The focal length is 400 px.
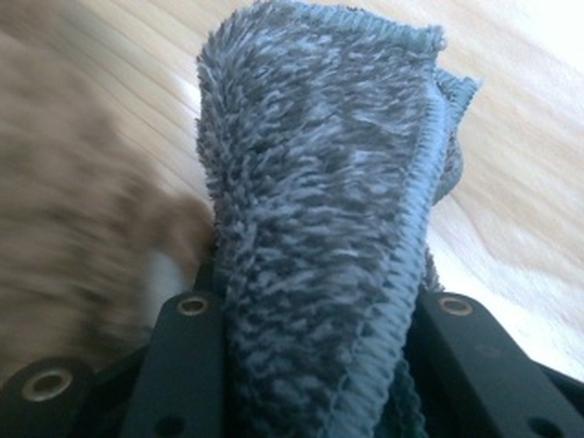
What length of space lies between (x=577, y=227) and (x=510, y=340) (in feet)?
0.351

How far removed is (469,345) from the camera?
0.064 m

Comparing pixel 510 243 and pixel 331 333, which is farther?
pixel 510 243

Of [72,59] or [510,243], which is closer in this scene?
[510,243]

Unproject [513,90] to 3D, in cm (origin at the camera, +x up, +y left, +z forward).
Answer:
(5.2, -8.8, 16.4)

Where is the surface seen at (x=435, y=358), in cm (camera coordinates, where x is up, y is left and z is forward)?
(-2.3, -2.3, 6.6)

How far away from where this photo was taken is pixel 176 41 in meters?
0.173

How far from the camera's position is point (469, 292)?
14.2cm

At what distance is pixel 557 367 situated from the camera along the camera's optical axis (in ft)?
0.443

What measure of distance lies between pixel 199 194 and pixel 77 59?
0.091 meters

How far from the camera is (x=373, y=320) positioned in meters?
0.065

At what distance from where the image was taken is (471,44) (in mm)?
171

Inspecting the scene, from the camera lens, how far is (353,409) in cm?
6.1

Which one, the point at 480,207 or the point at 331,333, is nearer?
the point at 331,333

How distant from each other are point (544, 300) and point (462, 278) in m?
0.028

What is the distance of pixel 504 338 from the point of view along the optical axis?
67 mm

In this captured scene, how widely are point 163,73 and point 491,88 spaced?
0.137 m
